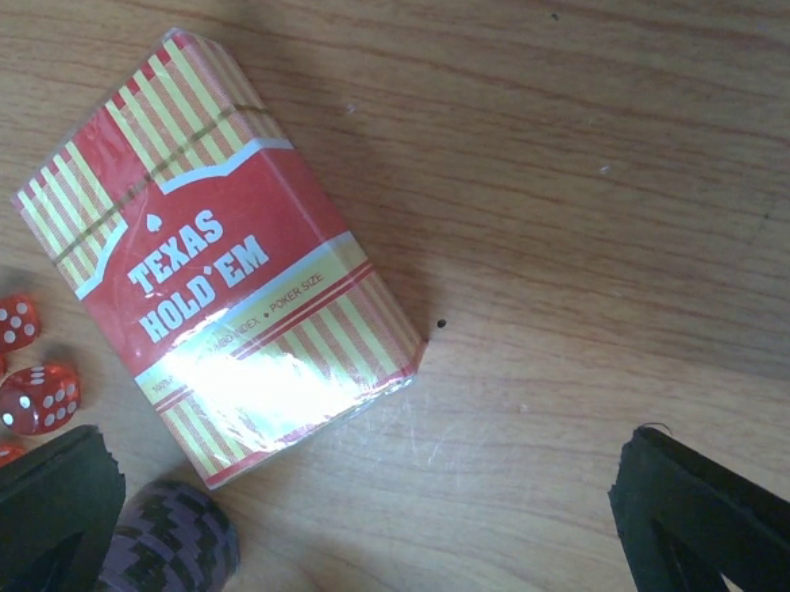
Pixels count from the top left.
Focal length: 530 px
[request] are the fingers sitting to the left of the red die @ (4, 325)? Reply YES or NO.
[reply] NO
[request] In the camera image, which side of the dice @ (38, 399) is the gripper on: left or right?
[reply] Right
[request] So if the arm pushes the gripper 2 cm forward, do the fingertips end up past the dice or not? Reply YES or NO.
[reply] NO
